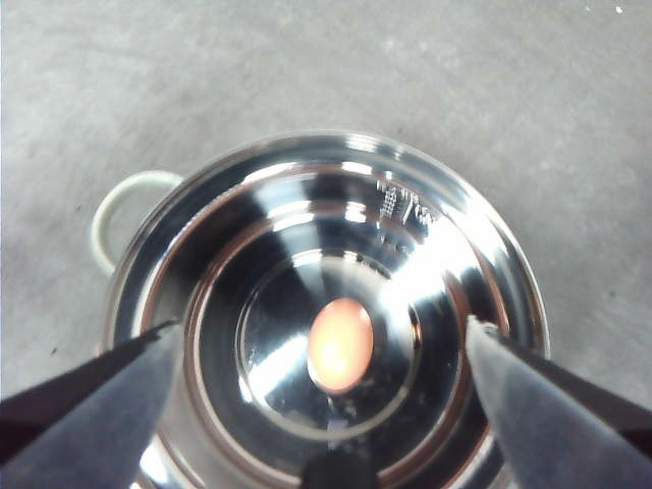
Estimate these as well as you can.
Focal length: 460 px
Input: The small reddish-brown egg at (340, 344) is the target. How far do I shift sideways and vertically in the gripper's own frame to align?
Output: Shift 0.5 centimetres right and 11.3 centimetres down.
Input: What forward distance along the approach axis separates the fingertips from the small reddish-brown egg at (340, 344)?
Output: Roughly 16.3 centimetres ahead of the tips.
